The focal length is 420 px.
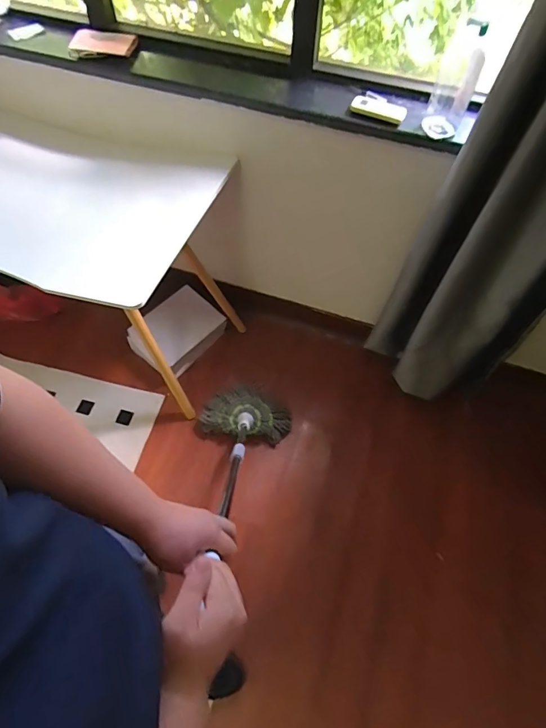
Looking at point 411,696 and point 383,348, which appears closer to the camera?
point 411,696

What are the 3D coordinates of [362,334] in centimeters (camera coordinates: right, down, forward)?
(33.7, -11.1, 157.9)

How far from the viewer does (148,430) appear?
1.499 meters

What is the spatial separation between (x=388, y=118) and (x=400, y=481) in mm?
1075

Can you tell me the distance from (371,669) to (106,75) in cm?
172.8

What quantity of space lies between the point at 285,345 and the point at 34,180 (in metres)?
0.969

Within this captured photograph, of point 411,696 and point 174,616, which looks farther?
point 411,696

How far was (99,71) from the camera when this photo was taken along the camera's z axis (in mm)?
1070

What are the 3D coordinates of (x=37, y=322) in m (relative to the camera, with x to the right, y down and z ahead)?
(-0.929, -0.163, 1.660)

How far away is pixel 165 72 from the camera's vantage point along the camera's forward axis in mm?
1117

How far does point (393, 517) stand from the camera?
1380 millimetres

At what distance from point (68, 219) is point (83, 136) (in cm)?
24.9

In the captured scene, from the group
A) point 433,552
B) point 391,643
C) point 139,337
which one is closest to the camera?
point 391,643

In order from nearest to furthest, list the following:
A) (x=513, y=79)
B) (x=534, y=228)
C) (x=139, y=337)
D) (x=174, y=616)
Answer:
(x=174, y=616) → (x=513, y=79) → (x=534, y=228) → (x=139, y=337)

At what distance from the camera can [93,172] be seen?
3.935ft

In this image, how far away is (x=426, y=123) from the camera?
98.3cm

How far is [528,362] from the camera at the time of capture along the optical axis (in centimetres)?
140.6

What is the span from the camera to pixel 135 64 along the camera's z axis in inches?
42.85

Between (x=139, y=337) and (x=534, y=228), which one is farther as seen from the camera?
(x=139, y=337)

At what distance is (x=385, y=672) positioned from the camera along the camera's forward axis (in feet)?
3.761

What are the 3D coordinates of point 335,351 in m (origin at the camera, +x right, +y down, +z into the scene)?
(0.239, -0.046, 1.605)

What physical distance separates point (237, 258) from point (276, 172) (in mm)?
382

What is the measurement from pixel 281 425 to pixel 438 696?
2.830 feet
